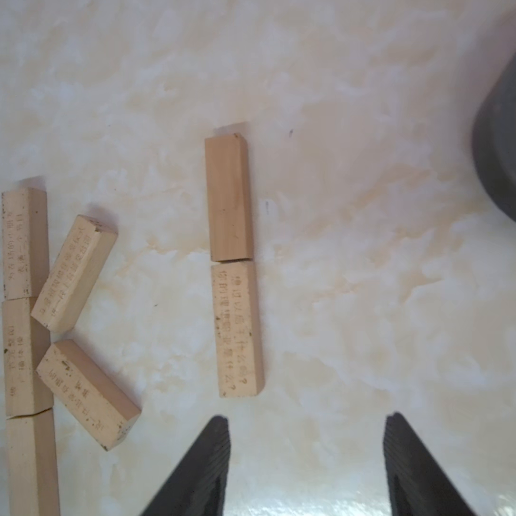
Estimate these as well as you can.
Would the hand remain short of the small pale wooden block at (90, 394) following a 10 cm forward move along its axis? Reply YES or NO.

NO

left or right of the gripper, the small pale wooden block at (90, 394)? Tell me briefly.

Left, no doubt.

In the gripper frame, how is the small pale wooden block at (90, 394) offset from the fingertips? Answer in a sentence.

Shift 14.1 cm left, 8.6 cm down and 8.6 cm forward.

